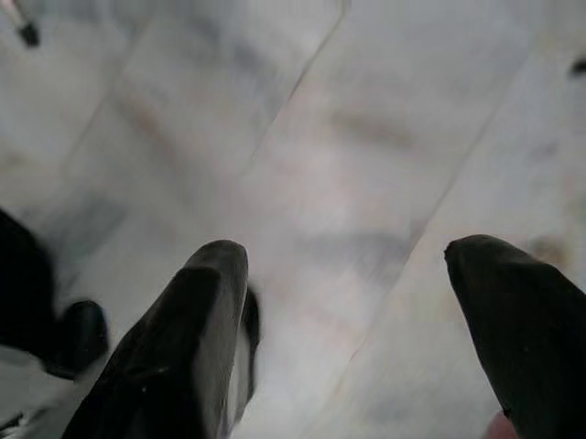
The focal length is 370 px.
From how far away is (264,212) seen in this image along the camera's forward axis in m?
0.626

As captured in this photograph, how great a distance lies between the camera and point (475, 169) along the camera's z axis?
632mm

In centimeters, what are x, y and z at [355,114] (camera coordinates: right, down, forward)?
(10.5, -16.8, 62.6)

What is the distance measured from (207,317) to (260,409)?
2.101 feet

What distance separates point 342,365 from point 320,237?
0.724 feet

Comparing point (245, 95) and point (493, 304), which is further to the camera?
point (245, 95)

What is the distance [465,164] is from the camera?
63.1cm

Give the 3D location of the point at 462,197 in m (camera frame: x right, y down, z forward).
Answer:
(0.289, -0.028, 0.631)

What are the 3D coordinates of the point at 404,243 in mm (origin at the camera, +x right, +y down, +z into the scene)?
(188, 51, 629)

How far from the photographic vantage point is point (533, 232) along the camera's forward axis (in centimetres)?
63.6

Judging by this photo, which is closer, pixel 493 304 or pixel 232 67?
pixel 493 304

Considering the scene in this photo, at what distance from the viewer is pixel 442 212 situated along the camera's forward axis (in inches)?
24.82

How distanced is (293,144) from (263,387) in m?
0.413

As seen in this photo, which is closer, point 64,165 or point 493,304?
point 493,304

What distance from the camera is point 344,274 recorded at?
24.68 inches

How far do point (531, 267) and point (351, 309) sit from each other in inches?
22.66

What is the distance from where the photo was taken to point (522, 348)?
70mm

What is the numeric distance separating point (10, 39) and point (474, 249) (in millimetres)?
792

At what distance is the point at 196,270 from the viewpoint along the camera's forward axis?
7.5cm

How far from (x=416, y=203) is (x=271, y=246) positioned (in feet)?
0.841

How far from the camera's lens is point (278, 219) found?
626 mm
